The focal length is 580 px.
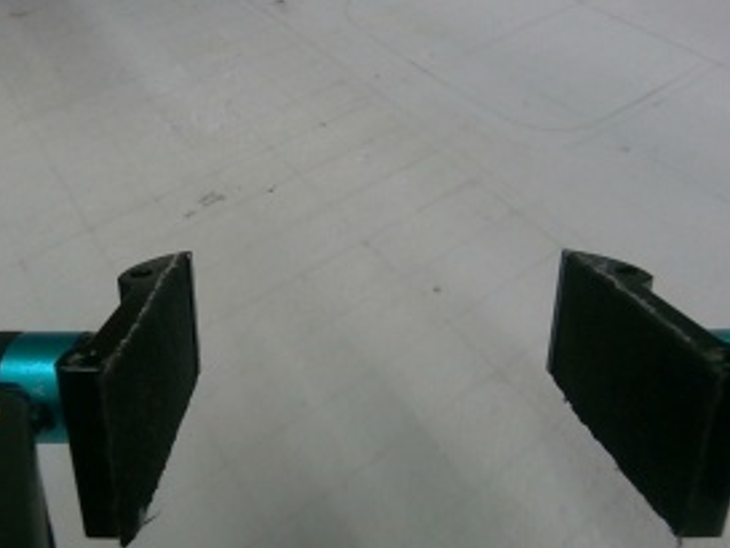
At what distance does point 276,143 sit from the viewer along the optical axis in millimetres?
219

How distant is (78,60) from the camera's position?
0.843 feet

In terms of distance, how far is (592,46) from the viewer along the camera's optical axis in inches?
10.35

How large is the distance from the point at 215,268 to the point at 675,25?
0.778 feet

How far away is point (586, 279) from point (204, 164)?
154mm

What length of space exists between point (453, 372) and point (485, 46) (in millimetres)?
168

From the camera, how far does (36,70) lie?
0.252 metres

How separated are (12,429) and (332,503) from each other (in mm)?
87

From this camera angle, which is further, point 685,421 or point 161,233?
point 161,233

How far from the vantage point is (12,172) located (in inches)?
8.12

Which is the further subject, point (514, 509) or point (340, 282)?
point (340, 282)

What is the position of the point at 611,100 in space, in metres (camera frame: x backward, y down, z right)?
(-0.237, -0.069, 0.096)

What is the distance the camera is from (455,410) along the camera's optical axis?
0.491 ft

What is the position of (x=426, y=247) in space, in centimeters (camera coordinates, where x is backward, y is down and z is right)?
(-18.5, -0.8, 1.9)

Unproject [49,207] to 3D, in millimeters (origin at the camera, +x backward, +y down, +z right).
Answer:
(-195, -24, -111)

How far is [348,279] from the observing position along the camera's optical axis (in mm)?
177

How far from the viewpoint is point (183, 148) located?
0.216 meters

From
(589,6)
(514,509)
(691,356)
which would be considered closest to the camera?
(691,356)

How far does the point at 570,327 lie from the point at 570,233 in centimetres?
9.7

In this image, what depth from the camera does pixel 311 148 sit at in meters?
0.216

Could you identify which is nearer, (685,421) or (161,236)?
(685,421)

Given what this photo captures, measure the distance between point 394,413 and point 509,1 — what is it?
0.229 metres

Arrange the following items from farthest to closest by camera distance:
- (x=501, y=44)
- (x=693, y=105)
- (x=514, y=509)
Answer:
(x=501, y=44)
(x=693, y=105)
(x=514, y=509)
